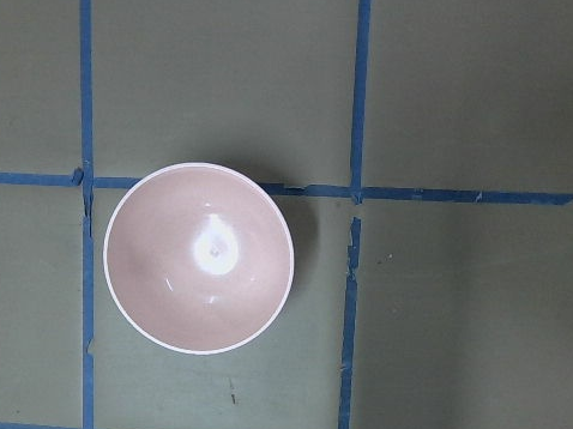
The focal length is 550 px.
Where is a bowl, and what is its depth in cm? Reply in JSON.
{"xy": [199, 253], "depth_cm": 49.2}
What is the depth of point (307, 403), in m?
0.51
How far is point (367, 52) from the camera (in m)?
0.47
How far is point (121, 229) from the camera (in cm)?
44.4
